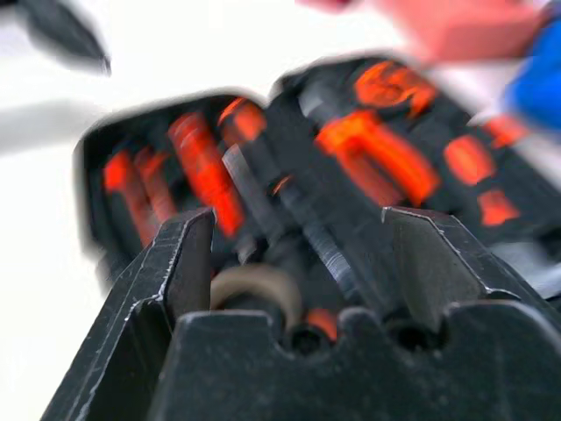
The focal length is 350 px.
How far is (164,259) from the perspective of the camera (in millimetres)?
68

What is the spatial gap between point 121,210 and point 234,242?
0.242ft

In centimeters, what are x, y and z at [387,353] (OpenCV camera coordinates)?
(1.6, 2.1, 5.0)

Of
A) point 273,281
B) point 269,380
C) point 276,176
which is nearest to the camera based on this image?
point 269,380

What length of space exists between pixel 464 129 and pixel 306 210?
0.463 feet

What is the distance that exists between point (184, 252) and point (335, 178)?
16.8cm

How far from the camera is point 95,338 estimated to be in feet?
0.18

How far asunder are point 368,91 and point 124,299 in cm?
26.5

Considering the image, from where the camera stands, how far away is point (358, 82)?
0.29 meters

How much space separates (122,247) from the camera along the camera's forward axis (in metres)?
0.20

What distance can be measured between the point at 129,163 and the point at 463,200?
0.22 m

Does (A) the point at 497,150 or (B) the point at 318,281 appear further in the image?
(A) the point at 497,150

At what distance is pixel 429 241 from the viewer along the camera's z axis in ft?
0.26

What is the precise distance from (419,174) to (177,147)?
0.543 feet

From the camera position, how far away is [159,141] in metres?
0.25

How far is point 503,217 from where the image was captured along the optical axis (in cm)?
22.0

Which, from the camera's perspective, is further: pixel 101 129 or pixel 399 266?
pixel 101 129

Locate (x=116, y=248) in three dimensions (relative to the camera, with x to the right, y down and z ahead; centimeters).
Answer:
(-9.2, 2.3, 19.8)

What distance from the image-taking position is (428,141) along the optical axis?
253 millimetres

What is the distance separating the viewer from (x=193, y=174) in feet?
0.77

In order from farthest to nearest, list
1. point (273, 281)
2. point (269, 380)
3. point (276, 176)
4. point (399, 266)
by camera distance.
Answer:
point (276, 176) → point (273, 281) → point (399, 266) → point (269, 380)

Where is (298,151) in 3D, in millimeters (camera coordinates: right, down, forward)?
(14, -39, 241)
